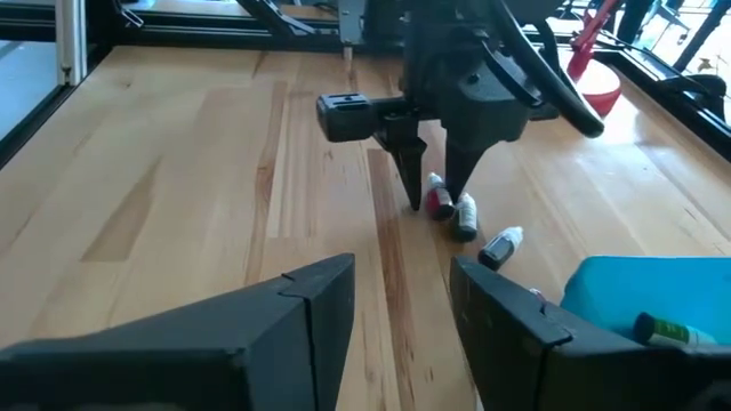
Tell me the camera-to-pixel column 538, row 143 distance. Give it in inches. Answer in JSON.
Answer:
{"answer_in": 16.0}
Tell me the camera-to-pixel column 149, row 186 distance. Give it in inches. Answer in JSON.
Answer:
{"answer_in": 12.3}
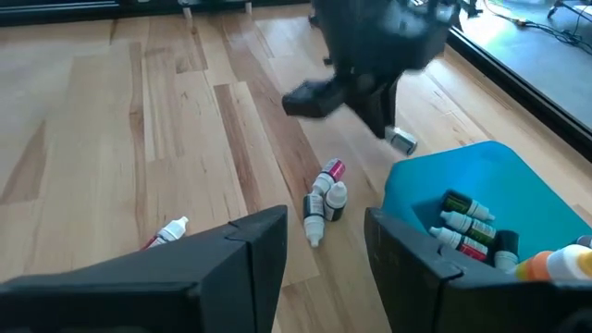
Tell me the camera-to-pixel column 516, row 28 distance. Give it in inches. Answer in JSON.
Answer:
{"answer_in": 101.8}
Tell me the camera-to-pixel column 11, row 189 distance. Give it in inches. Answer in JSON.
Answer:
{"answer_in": 11.0}
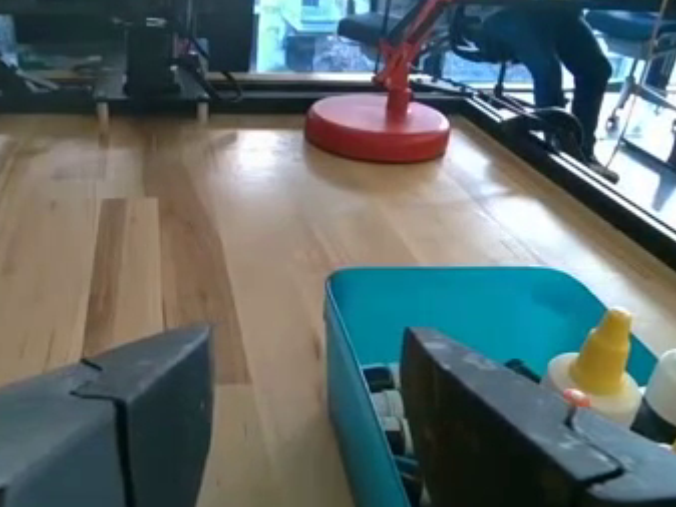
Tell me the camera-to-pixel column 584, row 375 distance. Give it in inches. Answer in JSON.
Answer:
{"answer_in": 8.1}
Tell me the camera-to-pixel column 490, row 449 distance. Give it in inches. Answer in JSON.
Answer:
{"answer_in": 3.1}
